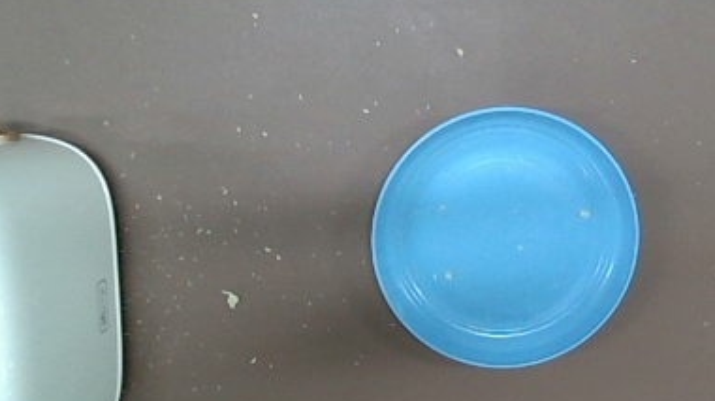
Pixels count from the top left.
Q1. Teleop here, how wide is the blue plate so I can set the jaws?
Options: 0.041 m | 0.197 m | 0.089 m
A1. 0.197 m

